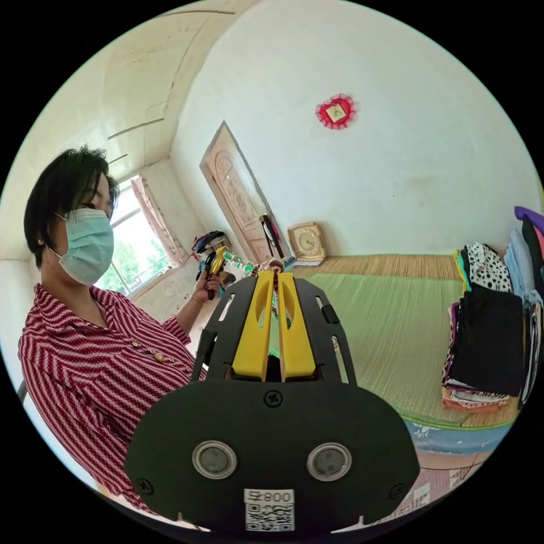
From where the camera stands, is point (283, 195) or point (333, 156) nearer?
point (333, 156)

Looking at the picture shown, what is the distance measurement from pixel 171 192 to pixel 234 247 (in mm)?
1818

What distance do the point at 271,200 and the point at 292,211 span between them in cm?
27.3

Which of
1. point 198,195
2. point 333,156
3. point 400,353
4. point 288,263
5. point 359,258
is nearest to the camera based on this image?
point 400,353

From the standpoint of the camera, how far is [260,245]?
2363mm

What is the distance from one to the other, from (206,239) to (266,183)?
4.749ft

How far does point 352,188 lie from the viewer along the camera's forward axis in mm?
1011

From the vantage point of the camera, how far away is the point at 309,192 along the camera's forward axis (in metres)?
1.28

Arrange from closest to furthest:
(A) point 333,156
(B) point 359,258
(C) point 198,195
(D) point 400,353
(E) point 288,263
(D) point 400,353, (A) point 333,156, (B) point 359,258, (E) point 288,263, (C) point 198,195

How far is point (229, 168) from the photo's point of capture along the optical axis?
5.583 ft

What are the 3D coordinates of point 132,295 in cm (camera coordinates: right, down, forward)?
(-288.4, 35.8, 246.0)

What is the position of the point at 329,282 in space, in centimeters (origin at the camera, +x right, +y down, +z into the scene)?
(42.0, 3.8, 122.6)

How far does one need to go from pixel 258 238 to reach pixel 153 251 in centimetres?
228.0

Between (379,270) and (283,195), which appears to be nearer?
(379,270)

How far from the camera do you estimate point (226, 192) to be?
2123 mm

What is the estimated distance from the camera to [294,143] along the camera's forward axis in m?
1.04

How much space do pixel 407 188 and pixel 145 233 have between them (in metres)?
3.94

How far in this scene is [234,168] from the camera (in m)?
1.65

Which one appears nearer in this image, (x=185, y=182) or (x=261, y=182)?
(x=261, y=182)

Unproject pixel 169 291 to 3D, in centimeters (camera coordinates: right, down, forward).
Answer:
(-220.9, 28.7, 290.0)

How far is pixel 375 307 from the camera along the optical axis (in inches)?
32.24

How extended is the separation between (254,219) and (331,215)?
1.12 m

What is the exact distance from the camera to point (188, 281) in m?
3.09
